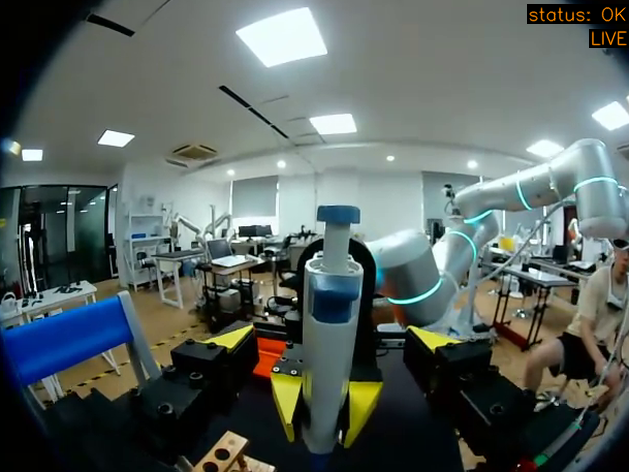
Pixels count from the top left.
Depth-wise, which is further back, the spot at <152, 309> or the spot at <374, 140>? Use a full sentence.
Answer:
Between the spot at <152, 309> and the spot at <374, 140>, the more distant from the lens is the spot at <374, 140>.
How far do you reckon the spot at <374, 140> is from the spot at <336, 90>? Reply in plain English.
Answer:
Straight-line distance, the spot at <374, 140> to the spot at <336, 90>: 1.63 metres.
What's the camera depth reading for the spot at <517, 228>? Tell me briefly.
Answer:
The scene depth at the spot at <517, 228> is 3.37 metres.
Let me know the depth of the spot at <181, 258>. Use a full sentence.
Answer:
The picture puts the spot at <181, 258> at a depth of 2.66 metres.
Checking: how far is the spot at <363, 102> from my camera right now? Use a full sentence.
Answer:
Looking through the camera, the spot at <363, 102> is about 2.27 metres away.
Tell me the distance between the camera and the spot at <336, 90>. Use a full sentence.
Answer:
The z-distance from the camera to the spot at <336, 90> is 2.03 metres.
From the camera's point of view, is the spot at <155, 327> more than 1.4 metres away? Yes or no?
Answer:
Yes
